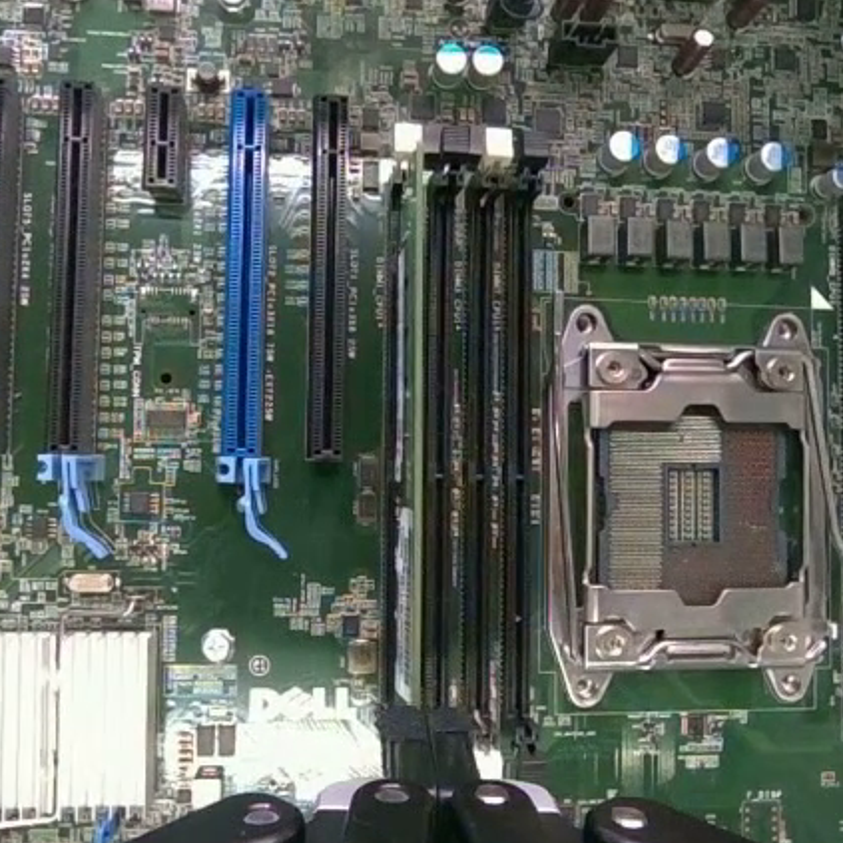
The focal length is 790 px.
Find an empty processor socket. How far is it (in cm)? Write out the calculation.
Position in the image: (696, 493)
Edges: (691, 349), (691, 670)
Size in pixels = 670 - 349 = 321 px
Physical size: about 8.3 cm
Depth = focal length * physical size / size in pixels = 790 * 8.3 / 321 = 20.4 cm
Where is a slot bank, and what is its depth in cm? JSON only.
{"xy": [461, 431], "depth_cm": 20.0}
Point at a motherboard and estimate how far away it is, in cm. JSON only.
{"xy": [170, 351], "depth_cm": 19.6}
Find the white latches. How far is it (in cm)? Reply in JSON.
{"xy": [497, 144], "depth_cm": 18.7}
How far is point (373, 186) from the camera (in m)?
0.202
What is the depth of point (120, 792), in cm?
18.2
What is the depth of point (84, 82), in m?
0.187
